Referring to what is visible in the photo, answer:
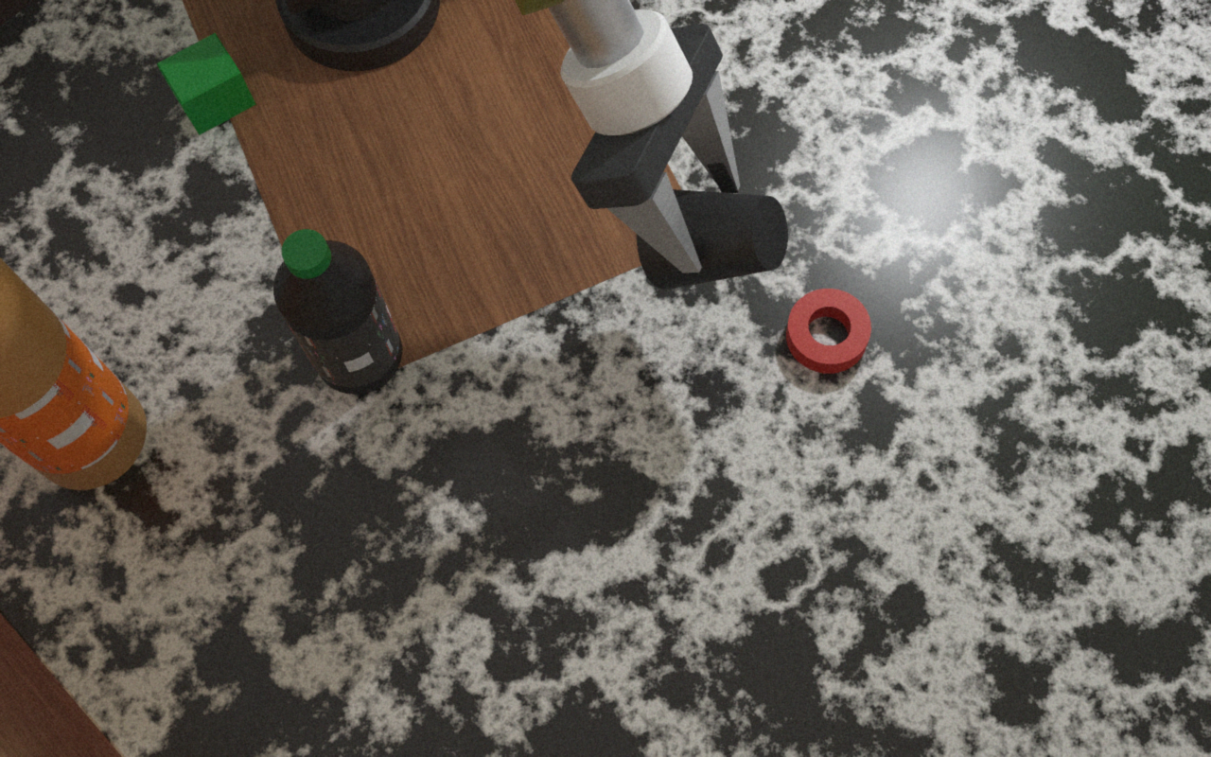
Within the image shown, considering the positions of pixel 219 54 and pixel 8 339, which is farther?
pixel 219 54

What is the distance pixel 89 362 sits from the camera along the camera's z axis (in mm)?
971

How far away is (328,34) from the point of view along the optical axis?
45.58 inches

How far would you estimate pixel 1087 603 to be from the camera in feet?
3.276

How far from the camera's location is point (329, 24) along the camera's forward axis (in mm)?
1162

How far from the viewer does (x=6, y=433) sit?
941mm

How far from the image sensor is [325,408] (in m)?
1.076

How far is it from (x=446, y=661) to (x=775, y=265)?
36.0cm

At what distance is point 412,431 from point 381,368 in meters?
0.053

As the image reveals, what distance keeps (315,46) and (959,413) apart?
0.591 m

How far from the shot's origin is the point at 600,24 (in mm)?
849

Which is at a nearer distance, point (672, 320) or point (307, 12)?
point (672, 320)

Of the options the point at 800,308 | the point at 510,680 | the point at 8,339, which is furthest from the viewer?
the point at 800,308

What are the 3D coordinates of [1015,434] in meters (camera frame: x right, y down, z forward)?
(0.302, 0.041, 1.046)

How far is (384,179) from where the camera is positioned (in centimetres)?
114.6

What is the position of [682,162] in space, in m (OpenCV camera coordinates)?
(0.062, -0.174, 1.142)

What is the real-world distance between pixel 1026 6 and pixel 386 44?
532mm
